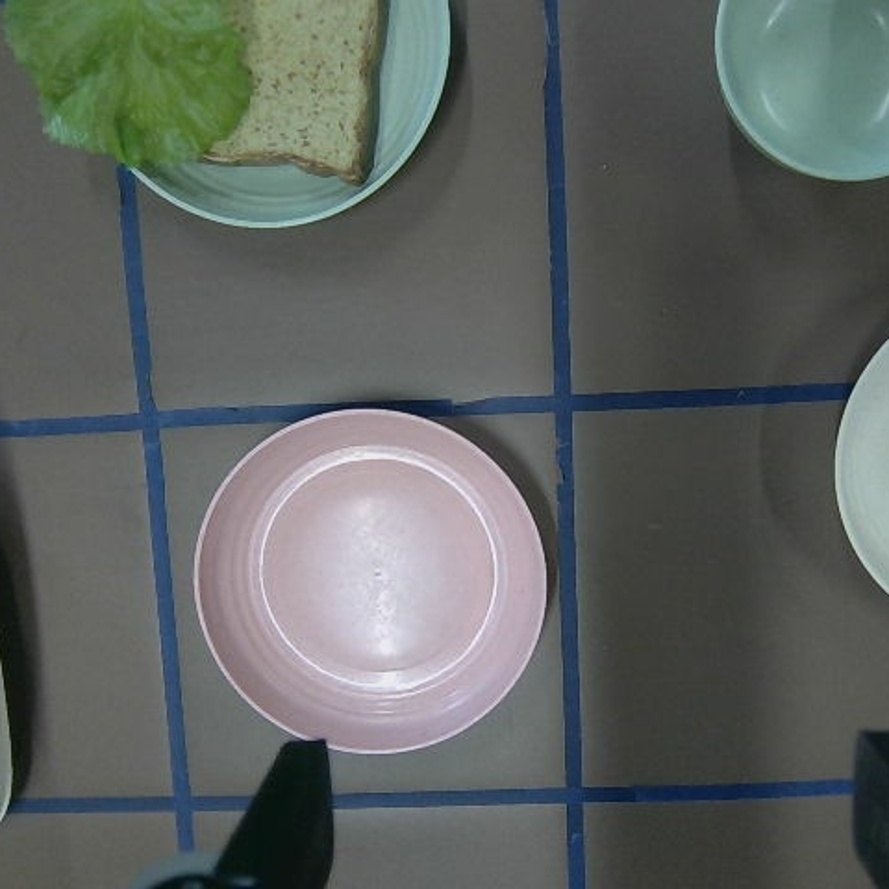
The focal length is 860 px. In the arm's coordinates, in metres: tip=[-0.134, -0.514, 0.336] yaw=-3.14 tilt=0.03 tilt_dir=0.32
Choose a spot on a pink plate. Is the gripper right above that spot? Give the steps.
Pink plate: pixel (373, 575)
Spot straight below the gripper: (559, 477)
Error right in the image ≈ -0.111 m
Error up in the image ≈ -0.059 m
Image right, in the arm's axes = (cos(yaw), sin(yaw)) = (cos(-3.14), sin(-3.14)) = (-1.000, -0.002)
Image up, in the arm's axes = (-sin(yaw), cos(yaw)) = (0.002, -1.000)
Move = error right × image right + error up × image up = -0.111 × (-1.000, -0.002) + (-0.059) × (0.002, -1.000) = (0.111, 0.059) m
New position = tip + move = (-0.134, -0.514) + (0.111, 0.059) = (-0.023, -0.455) m
Distance to move = √(0.111² + 0.059²) = 0.126 m
Lined up (within 0.02 m)? 0.126 ≥ 0.02, so no
